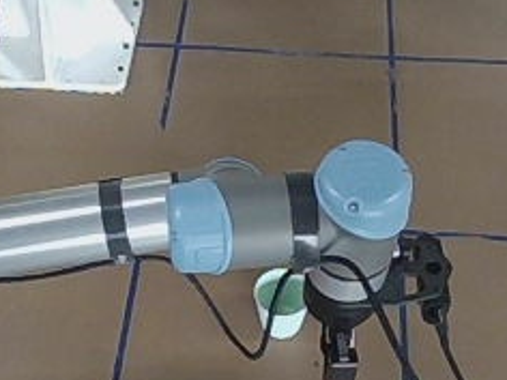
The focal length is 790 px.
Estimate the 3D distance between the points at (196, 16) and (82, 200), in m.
0.890
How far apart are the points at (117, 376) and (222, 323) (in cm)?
16.6
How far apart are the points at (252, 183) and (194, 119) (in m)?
0.762
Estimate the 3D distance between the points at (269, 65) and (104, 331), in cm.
60.4
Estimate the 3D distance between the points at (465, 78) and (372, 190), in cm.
92.7
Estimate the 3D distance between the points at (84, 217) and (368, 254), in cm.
26.5
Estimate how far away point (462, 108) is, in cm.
139.8
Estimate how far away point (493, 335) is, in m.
1.138
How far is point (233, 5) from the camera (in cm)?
155.3
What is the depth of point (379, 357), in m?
1.115
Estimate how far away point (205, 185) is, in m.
0.635
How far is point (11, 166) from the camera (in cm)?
131.1
